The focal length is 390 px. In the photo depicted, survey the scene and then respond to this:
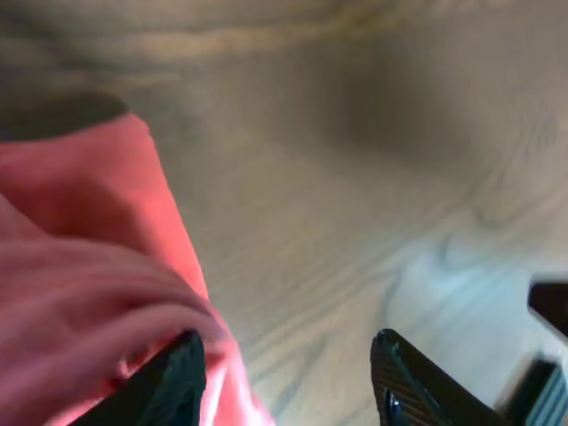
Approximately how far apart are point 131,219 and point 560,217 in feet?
1.716

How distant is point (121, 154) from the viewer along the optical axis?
6.85 inches

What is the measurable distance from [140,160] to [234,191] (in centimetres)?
5.7

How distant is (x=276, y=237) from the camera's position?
23.3cm

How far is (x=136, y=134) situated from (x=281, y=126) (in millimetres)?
91

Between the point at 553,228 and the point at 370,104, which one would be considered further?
the point at 553,228

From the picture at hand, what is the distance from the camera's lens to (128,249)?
17.1 cm

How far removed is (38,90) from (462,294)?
34.8 centimetres

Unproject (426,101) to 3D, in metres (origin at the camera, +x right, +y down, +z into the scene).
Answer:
(0.122, -0.095, 0.326)

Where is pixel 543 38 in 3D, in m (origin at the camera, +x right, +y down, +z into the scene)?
(0.325, -0.218, 0.471)

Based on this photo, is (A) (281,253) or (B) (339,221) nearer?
(A) (281,253)

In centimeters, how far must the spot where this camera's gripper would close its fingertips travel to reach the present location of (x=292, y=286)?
14.4

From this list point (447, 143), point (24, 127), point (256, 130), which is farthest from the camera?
point (447, 143)

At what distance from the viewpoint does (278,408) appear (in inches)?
9.05

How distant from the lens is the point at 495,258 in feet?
1.263

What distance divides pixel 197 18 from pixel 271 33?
1.91 inches

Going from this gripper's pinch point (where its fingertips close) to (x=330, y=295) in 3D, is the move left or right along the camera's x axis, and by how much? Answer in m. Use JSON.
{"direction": "right", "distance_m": 0.031}

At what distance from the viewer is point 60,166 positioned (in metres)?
0.161

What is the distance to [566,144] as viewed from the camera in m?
0.503

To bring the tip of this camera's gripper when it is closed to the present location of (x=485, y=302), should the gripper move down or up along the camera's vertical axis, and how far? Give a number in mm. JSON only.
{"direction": "down", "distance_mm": 54}

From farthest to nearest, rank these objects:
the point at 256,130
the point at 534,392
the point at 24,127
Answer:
the point at 534,392, the point at 256,130, the point at 24,127

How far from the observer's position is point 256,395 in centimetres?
22.2

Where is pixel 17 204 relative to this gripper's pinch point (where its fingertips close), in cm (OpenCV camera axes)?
(-10.6, -3.7, 5.7)

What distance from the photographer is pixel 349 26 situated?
27.5cm

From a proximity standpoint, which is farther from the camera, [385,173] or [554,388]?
[554,388]

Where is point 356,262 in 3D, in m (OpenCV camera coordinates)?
(0.052, 0.035, 0.272)
